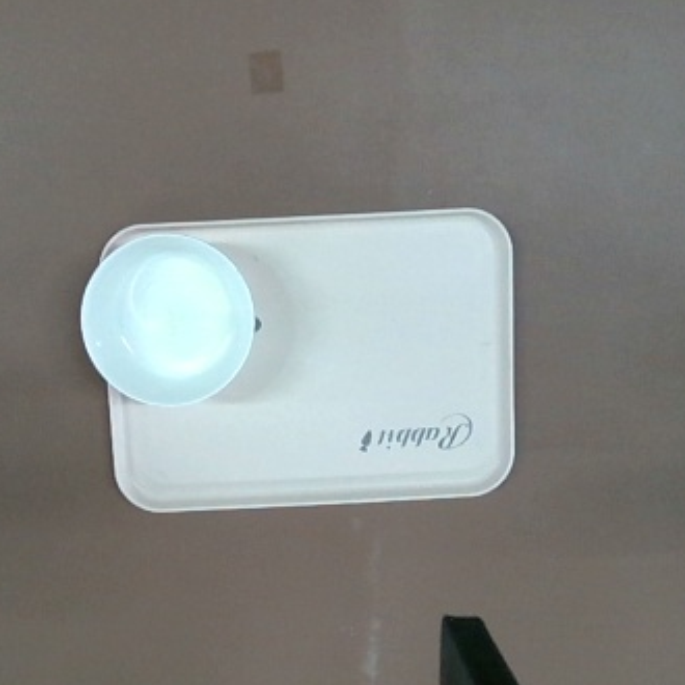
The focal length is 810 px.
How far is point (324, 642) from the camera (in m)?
0.64
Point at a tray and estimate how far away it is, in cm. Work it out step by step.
Pixel: (420, 322)
Endpoints: (305, 218), (318, 502)
Apparent span = sqrt((318 - 305)**2 + (502 - 218)**2) = 284 px
True span ~ 21.9 cm
Depth = focal length * true span / apparent span = 810 * 21.9 / 284 = 62.5 cm
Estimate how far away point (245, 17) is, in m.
0.58
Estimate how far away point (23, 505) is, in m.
0.63
